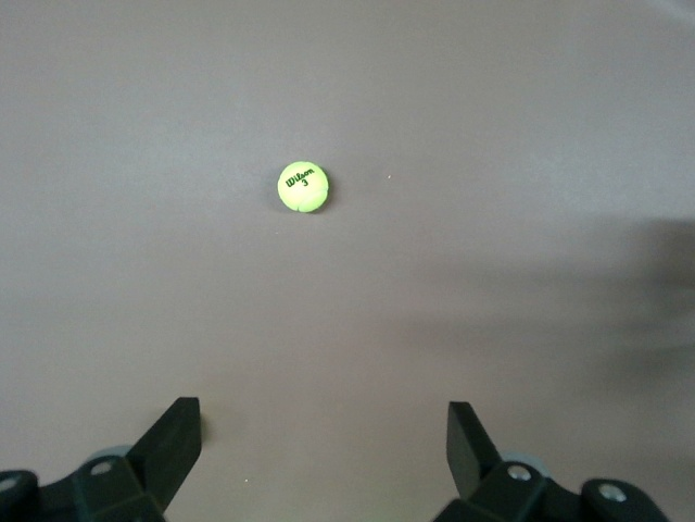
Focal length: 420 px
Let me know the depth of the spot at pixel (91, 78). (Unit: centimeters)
60.1 centimeters
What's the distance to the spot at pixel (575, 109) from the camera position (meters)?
0.593 meters
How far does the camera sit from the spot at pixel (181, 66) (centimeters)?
59.6 centimeters
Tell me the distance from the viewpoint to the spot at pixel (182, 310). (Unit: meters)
0.644 meters
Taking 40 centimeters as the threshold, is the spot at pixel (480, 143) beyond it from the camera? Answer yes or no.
yes
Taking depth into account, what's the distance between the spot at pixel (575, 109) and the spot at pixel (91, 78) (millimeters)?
693 millimeters
